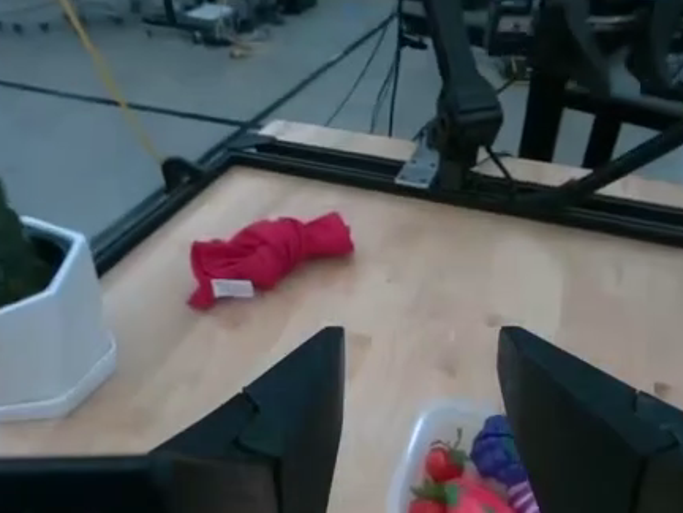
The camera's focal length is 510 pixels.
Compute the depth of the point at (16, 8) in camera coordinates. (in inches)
Somewhere near 184.6 in.
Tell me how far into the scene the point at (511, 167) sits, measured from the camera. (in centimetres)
The point at (511, 167) sits about 87.5 cm away.
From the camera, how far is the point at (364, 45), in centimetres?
Roughly 436.7 cm.
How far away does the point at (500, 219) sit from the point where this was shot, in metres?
0.748 m.
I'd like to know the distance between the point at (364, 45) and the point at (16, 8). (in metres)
Roughly 3.070 m.
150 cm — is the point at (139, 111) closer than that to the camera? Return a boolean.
False
